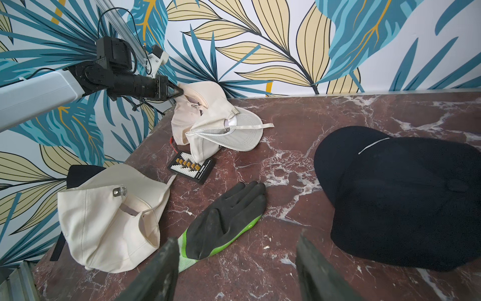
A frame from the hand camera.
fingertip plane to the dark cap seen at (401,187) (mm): 88
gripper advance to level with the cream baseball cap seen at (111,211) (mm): 202
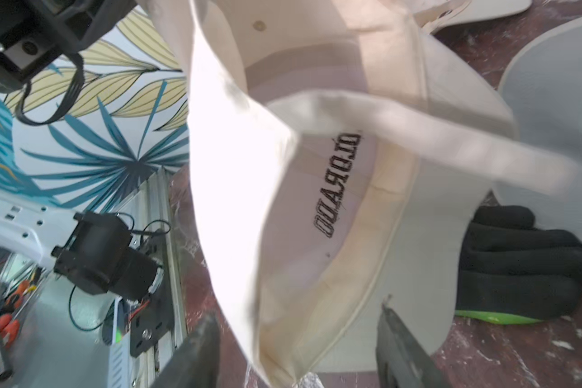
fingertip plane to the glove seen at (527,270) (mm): 113
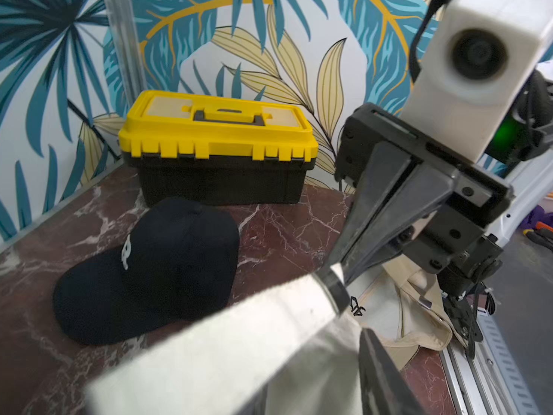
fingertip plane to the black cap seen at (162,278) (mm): 190
